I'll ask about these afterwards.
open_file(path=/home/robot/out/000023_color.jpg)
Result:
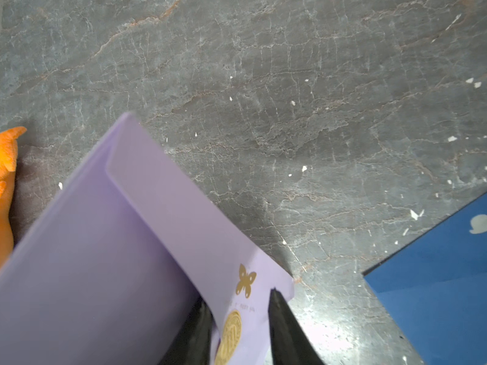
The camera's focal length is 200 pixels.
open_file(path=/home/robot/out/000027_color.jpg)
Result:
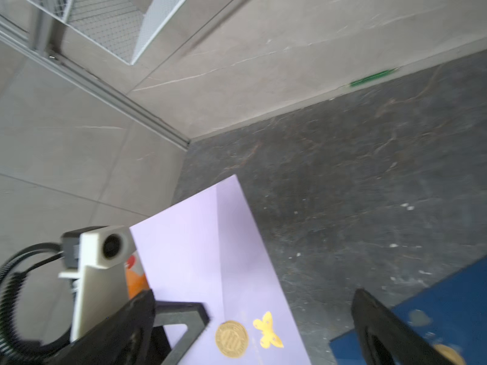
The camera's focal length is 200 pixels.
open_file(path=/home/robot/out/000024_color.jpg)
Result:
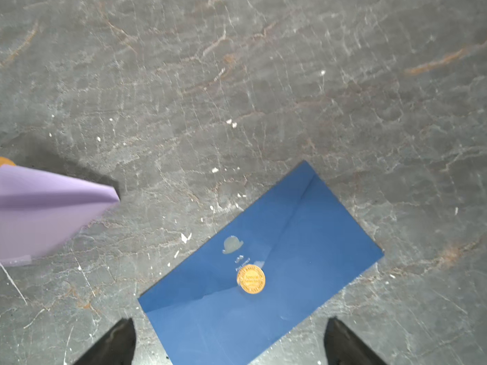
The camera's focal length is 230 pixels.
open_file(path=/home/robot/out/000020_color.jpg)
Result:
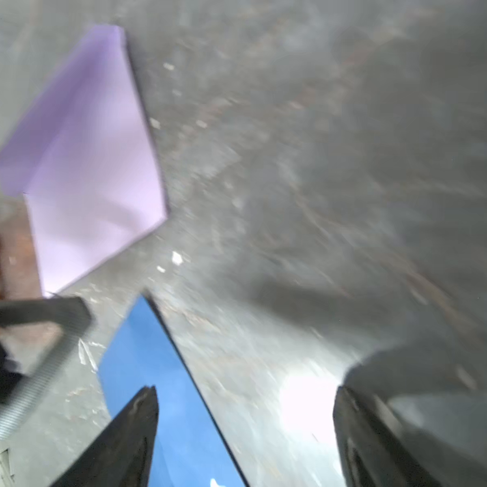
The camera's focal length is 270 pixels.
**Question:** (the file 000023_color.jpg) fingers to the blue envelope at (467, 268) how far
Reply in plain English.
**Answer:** I'd put it at 22.7 cm.

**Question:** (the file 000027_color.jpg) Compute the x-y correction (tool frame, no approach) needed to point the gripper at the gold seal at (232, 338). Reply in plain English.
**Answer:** Approximately 1.8 cm left and 7.2 cm down.

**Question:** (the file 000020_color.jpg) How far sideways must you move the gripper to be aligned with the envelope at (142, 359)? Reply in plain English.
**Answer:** It's 6.9 cm left.

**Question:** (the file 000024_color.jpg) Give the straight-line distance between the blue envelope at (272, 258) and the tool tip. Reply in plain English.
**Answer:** About 13.9 cm.

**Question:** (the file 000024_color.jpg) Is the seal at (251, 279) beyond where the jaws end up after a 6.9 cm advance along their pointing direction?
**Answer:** Yep

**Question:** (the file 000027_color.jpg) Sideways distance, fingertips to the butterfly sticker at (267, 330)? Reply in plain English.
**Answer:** I'd say 0.7 cm right.

